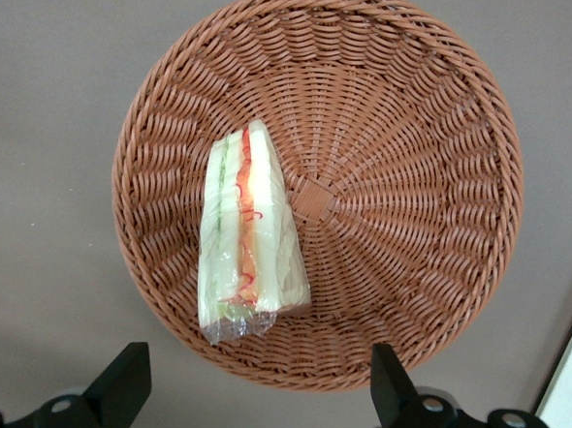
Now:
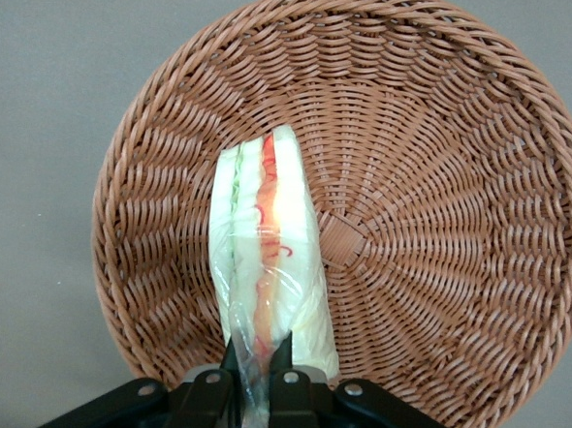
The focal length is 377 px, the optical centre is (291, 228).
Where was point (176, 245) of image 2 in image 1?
[181, 209]
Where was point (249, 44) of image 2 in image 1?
[227, 39]
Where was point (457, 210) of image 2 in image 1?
[413, 170]
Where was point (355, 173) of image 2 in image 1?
[324, 142]
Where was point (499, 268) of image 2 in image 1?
[453, 218]
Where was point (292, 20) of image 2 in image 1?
[260, 17]
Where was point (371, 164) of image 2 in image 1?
[338, 133]
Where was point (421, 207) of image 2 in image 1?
[381, 169]
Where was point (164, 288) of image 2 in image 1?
[173, 244]
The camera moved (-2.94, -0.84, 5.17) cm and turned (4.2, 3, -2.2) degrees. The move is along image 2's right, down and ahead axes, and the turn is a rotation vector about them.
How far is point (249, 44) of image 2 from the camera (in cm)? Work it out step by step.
Match in image 1: (227, 39)
Lens distortion: small
With the camera's turn undone = (227, 39) rotated by (-4.2, -3, 2.2) degrees = (216, 68)
Disparity in x = 216 − 249 = -33 px
Pixels from centre = 216 − 291 = -75 px
Depth = (focal length × move right − pixels from centre × move ahead) / disparity = (377 × (-2.94) − (-75) × 5.17) / (-33) = (-1108.38 − (-387.75)) / (-33) = -720.63 / (-33) = 21.8 cm
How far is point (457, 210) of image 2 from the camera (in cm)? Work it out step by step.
Match in image 1: (413, 170)
Lens distortion: small
With the camera's turn undone = (413, 170) rotated by (-4.2, -3, 2.2) degrees = (392, 203)
Disparity in x = 392 − 457 = -65 px
Pixels from centre = 392 − 291 = 101 px
Depth = (focal length × move right − pixels from centre × move ahead) / disparity = (377 × (-2.94) − 101 × 5.17) / (-65) = (-1108.38 − 522.17) / (-65) = -1630.55 / (-65) = 25.1 cm
